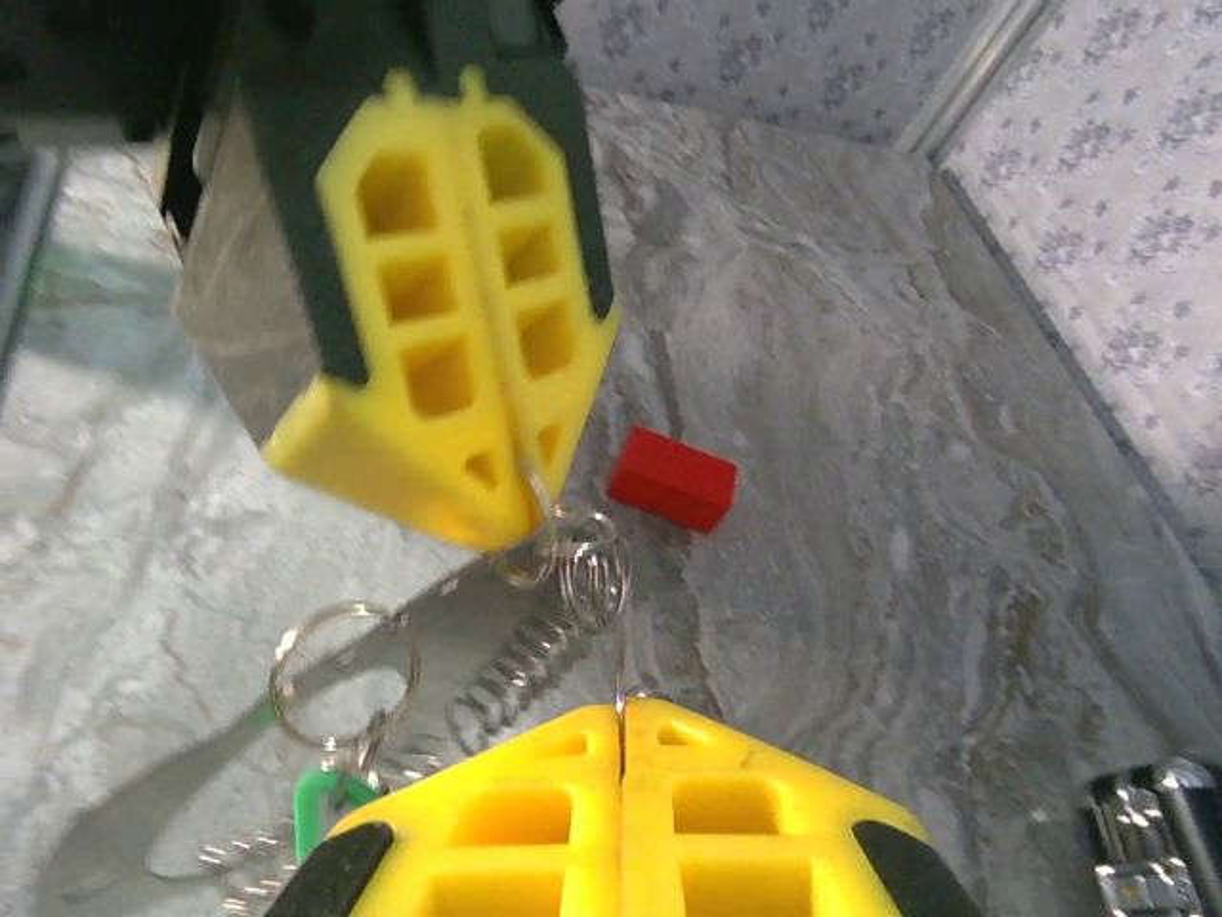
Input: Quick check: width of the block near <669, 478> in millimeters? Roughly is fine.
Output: 39
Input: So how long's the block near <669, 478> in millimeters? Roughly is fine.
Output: 61
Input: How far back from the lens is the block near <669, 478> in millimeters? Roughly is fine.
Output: 375
